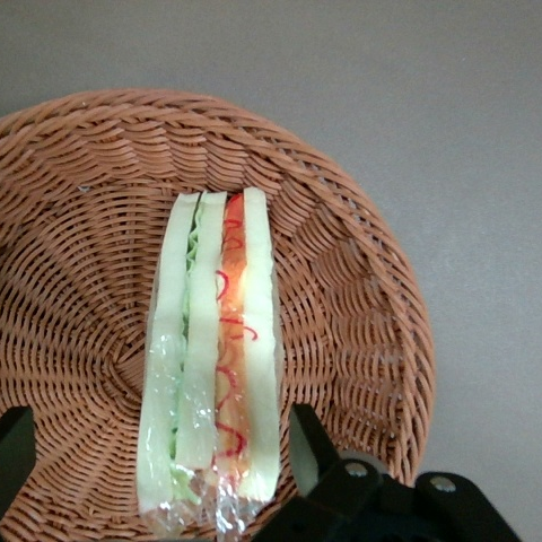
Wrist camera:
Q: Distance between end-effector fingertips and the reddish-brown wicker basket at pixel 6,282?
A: approx 149 mm
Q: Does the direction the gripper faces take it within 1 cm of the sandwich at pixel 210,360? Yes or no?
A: No
